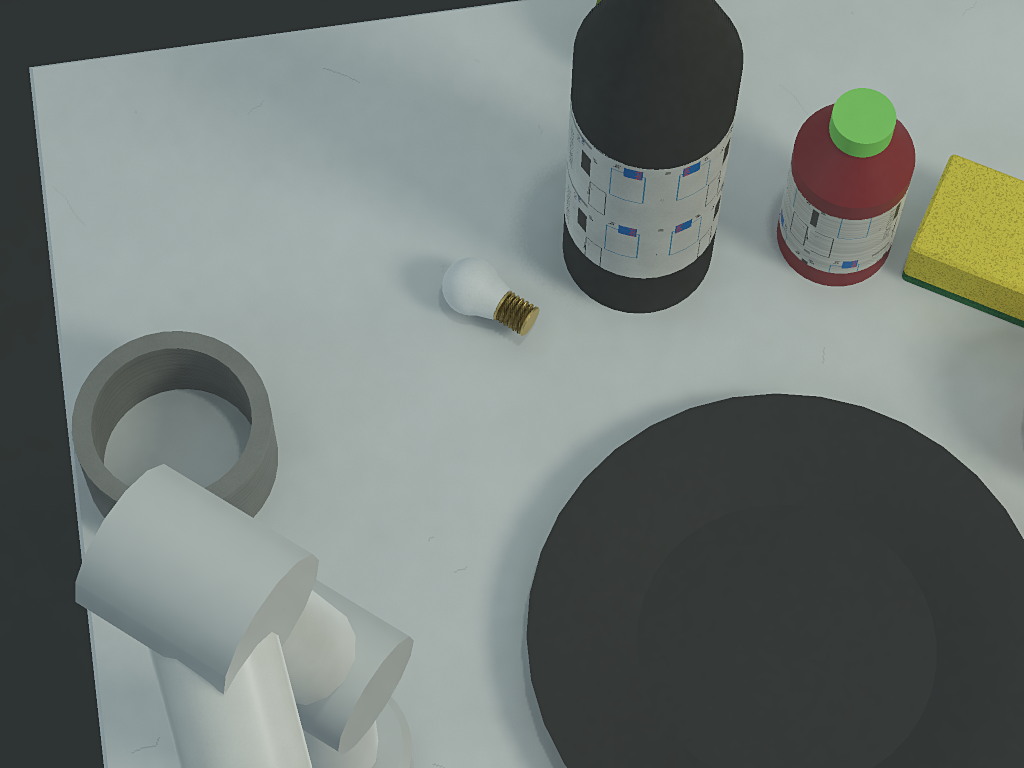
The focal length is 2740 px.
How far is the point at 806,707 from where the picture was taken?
4.215ft

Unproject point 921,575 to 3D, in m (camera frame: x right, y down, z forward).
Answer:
(0.196, 0.092, 1.311)

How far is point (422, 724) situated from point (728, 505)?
183 millimetres

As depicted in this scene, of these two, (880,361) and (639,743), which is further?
(880,361)

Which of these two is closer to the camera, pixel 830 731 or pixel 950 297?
pixel 830 731

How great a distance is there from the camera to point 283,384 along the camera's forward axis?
4.445ft

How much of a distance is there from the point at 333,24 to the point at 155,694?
1248 millimetres

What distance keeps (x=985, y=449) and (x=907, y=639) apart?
109 millimetres

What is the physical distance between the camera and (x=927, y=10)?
144.6 cm

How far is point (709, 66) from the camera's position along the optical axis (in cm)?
118.9

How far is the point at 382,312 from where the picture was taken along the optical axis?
1.371 m

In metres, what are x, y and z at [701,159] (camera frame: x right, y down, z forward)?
(0.086, -0.102, 1.240)

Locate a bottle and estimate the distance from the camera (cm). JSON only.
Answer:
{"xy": [845, 189], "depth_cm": 129.8}

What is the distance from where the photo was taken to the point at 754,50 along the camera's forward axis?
1.435 meters

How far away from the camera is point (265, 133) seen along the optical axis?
4.635 ft

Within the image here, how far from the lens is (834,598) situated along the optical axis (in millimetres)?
1307

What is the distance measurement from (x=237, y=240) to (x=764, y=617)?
32.9 cm

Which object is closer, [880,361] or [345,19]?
[880,361]
